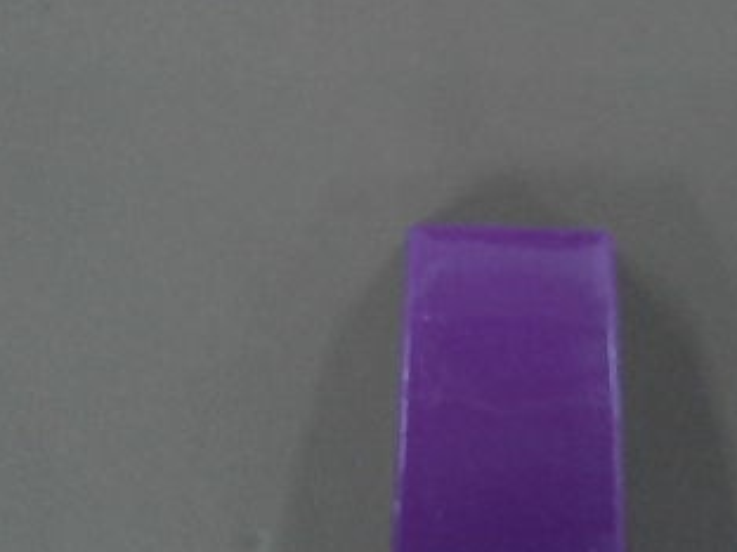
Please estimate how far the surface at 93,154 lies from the surface at 41,38.
(a) 0.081 meters
(b) 0.022 meters
(c) 0.042 meters
Answer: (b) 0.022 meters
What distance separates the surface at 643,196 from the camera?
(a) 0.184 meters
(b) 0.089 meters
(c) 0.381 meters
(d) 0.789 meters
Answer: (a) 0.184 meters
Estimate how far the surface at 643,196 lies from the surface at 72,112 in the physical scene.
(a) 0.099 meters
(b) 0.053 meters
Answer: (a) 0.099 meters
